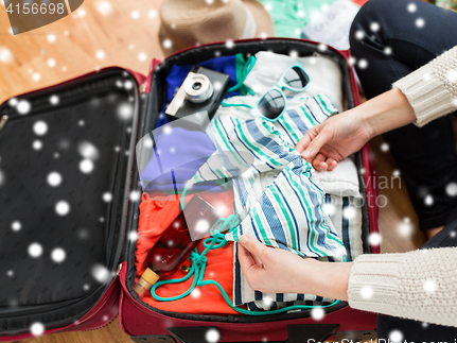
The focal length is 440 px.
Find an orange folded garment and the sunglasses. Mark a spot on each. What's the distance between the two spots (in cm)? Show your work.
Orange folded garment: pixel (213, 267), depth ≈ 68.7 cm
Sunglasses: pixel (277, 95), depth ≈ 75.1 cm
Difference in the image plane ≈ 29.7 cm
Depth difference = 75.1 - 68.7 = 6.4 cm
Total distance = √(difference in the image plane² + depth difference²) = √(29.7² + 6.4²) = 30.4 cm
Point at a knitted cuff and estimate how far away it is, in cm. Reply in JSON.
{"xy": [427, 95], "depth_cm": 64.7}
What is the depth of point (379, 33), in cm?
74.6
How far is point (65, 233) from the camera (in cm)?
69.9
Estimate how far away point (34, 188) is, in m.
0.729
